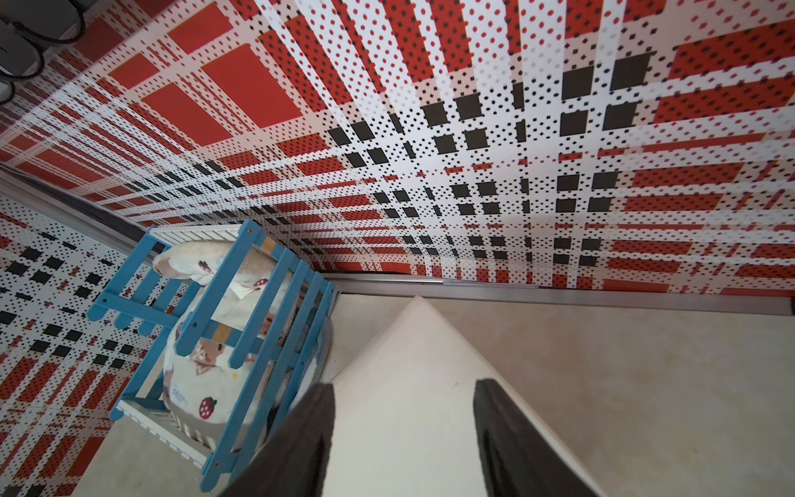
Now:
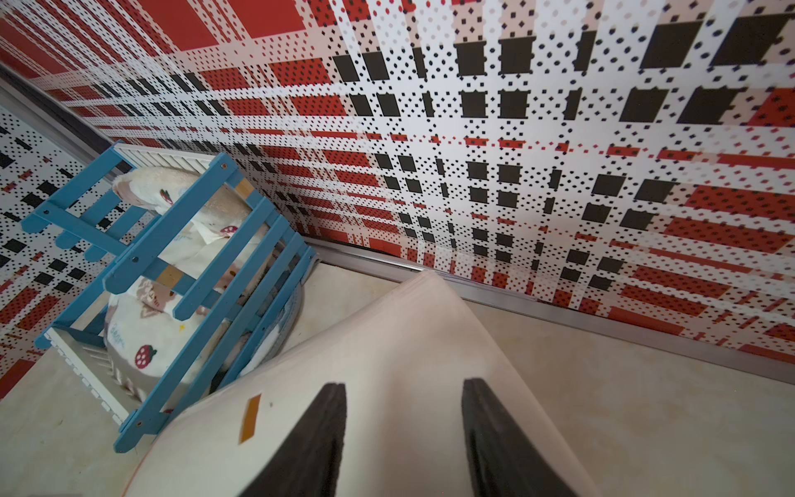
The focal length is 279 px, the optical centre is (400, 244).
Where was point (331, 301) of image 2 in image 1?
[357, 326]
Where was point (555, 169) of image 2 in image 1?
[523, 178]
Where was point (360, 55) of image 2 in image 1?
[349, 125]
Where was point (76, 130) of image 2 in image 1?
[111, 223]
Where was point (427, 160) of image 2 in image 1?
[418, 190]
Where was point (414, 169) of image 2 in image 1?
[408, 199]
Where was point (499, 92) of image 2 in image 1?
[463, 132]
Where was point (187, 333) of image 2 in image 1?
[241, 379]
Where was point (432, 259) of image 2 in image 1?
[440, 269]
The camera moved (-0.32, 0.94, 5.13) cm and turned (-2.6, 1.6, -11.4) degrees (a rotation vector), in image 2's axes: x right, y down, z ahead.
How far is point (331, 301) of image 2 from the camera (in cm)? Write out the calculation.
In image 1: (357, 326)
Lens distortion: small
With the camera's turn undone = (357, 326) rotated by (2.6, -1.6, 11.4) degrees = (336, 302)
Disparity in x = 336 - 331 = 5 px, too small to triangulate
Estimated depth ≈ 44.0 cm
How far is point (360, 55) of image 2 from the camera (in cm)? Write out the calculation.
In image 1: (349, 125)
Lens distortion: small, but non-square pixels can throw off triangulation
Estimated depth ≈ 23.0 cm
